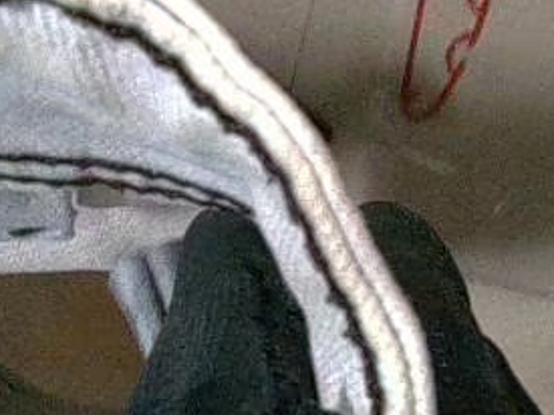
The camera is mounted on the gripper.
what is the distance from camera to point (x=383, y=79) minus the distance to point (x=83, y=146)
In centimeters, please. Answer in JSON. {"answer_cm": 83}
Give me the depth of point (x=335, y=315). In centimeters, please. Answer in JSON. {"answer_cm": 6}
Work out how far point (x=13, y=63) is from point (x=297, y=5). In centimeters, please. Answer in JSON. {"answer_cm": 98}
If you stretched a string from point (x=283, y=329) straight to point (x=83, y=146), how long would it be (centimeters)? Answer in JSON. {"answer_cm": 3}
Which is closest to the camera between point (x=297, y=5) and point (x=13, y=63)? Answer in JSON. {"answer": "point (x=13, y=63)"}
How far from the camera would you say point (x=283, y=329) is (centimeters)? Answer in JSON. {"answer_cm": 6}
